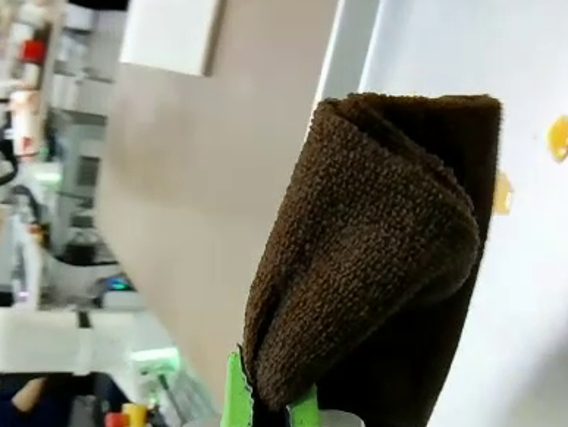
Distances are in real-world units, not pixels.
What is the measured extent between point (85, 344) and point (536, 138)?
0.825 m

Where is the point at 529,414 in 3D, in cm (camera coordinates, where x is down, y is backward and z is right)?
(10.4, -24.9, 13.0)

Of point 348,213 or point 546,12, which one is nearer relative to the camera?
point 348,213

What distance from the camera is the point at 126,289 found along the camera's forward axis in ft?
8.432

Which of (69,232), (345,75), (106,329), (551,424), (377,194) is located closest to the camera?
(377,194)

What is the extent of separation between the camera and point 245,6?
569 millimetres

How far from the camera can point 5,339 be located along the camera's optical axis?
784 mm

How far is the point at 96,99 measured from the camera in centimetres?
319.6

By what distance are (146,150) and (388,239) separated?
2.435 feet

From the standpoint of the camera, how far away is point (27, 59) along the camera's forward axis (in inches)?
85.54

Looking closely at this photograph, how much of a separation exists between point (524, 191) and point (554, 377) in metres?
0.099

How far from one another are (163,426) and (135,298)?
1.610m

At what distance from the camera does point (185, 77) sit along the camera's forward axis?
69.9cm

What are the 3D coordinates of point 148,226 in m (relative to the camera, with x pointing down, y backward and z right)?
(0.019, -0.761, -0.195)

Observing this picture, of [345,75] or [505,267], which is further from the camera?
[345,75]

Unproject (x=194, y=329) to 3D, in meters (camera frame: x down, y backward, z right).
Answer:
(0.133, -0.601, -0.102)

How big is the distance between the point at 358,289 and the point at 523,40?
229 mm

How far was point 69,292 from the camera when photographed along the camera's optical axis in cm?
239.7

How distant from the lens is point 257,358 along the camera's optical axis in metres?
0.123

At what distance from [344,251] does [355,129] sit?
27 millimetres

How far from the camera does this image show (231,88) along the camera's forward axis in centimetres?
57.7

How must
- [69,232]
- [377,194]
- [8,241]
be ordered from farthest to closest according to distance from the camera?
[8,241] → [69,232] → [377,194]

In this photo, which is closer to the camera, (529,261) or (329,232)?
(329,232)
